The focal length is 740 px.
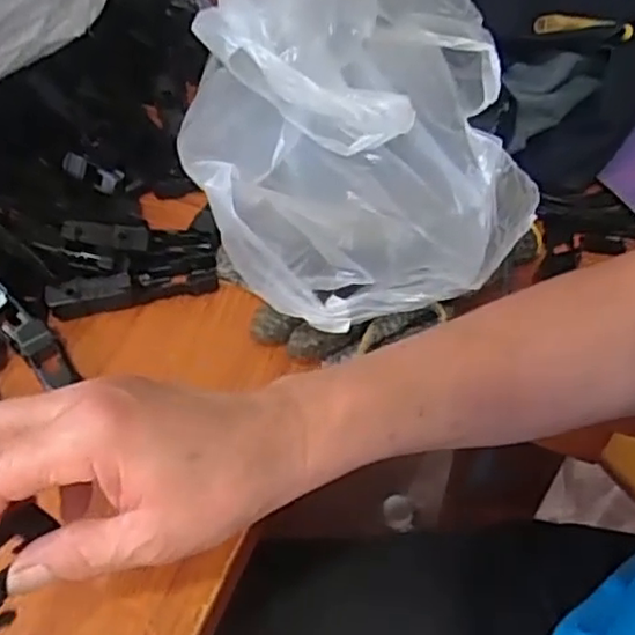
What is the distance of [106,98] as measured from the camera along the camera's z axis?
21.79 inches

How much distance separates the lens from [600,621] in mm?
420

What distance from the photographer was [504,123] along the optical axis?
20.18 inches

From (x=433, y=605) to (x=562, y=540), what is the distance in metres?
0.125

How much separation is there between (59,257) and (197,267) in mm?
87

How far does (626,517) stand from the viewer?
3.255ft

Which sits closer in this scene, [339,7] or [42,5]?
[339,7]

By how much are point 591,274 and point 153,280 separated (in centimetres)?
27.3

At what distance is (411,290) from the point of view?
42.3cm

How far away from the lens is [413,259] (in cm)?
39.7

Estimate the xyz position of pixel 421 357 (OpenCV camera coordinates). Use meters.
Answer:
(0.047, 0.018, 0.331)

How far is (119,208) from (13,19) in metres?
0.135

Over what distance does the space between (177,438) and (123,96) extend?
372 mm

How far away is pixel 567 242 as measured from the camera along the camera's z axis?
0.504 meters

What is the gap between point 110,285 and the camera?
1.531 ft

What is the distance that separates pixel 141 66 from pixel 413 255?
31.8 cm

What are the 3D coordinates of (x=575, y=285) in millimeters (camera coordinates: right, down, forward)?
(126, -16, 362)

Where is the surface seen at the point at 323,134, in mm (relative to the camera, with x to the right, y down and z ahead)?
(3, -103, 415)

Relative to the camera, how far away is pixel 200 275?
48.4 cm

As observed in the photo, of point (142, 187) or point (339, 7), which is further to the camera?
point (142, 187)

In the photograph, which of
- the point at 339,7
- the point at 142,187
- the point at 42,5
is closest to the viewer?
the point at 339,7

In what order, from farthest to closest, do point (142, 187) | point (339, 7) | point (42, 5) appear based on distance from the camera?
point (142, 187)
point (42, 5)
point (339, 7)
